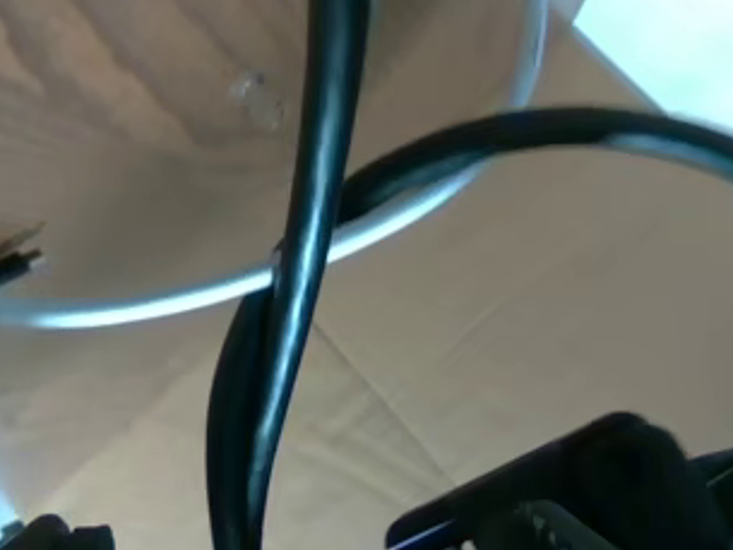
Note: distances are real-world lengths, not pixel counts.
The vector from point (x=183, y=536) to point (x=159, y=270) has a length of 20.4 in.
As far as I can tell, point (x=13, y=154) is 9.1 in from the camera.
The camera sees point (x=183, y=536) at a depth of 34.2 in.
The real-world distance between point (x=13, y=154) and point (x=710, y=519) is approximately 8.2 in.
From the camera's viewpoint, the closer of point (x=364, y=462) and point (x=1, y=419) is point (x=1, y=419).
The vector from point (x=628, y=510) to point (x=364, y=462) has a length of 28.2 in.
